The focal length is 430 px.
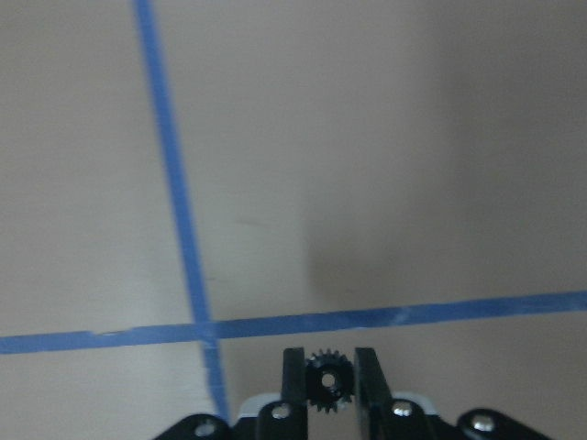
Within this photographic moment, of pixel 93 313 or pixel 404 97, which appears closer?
pixel 404 97

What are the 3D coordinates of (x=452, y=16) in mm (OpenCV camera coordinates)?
(76, -101, 207)

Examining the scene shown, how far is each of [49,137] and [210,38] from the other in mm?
100

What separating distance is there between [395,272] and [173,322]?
12.1 cm

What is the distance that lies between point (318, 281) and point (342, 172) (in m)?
0.058

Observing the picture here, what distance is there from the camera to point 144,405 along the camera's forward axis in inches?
9.23

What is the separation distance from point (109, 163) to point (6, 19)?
0.306 ft

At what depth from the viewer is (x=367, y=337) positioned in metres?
0.222

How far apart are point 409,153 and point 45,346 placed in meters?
0.223

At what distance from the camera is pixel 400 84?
0.693 feet

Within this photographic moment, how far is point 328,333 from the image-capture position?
22.4 centimetres

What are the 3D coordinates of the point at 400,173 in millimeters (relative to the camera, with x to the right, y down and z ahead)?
(53, -24, 215)

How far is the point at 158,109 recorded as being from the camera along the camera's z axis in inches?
8.68

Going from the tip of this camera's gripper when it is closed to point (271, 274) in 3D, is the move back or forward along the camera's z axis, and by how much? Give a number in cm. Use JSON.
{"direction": "forward", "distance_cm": 6.3}

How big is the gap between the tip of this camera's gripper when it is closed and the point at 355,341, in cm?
6.6

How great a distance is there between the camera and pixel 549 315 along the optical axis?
215 millimetres

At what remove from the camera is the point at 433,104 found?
0.692 ft

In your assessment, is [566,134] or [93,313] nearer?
[566,134]

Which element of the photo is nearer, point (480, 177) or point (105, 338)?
point (480, 177)

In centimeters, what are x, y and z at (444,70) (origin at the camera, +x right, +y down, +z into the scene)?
(7.3, -7.5, 20.9)

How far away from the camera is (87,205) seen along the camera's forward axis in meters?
0.227

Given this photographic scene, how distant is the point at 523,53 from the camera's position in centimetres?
20.6

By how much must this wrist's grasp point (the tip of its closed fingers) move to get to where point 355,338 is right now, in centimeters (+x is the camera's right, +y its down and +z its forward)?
(1.9, 0.4, 6.3)

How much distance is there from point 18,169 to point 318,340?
0.185 meters

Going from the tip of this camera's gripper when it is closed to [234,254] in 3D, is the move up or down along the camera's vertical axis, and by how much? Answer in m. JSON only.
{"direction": "up", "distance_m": 0.040}
